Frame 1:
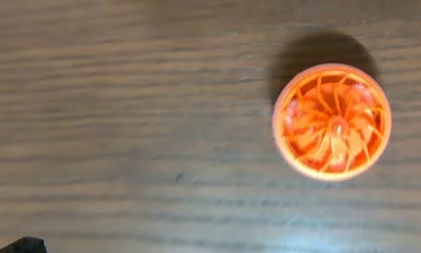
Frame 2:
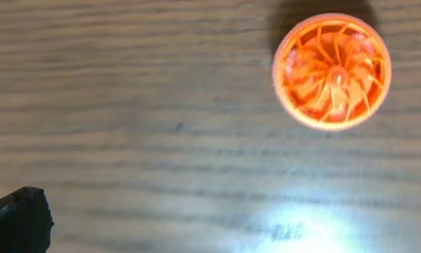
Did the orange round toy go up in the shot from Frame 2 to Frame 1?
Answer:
No.
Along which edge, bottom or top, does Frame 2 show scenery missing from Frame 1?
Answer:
Bottom.
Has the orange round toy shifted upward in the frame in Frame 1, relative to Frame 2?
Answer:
No.
